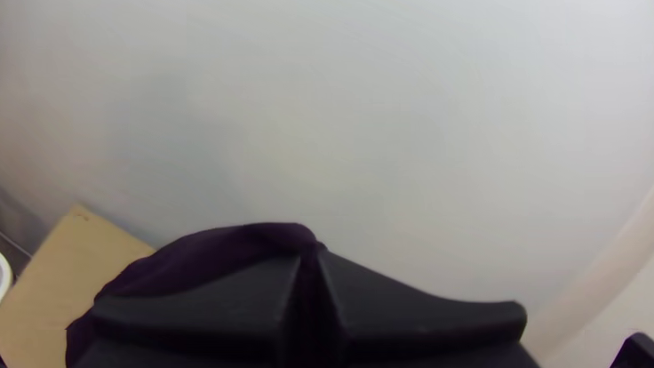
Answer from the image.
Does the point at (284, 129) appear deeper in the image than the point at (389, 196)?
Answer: Nope
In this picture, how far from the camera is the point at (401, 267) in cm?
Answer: About 65.3 cm.
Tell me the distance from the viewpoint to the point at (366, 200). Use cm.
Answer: The point at (366, 200) sits about 53.7 cm away.
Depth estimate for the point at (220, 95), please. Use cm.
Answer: 40.9 cm or so.
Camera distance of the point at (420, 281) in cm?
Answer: Somewhere near 69.2 cm.
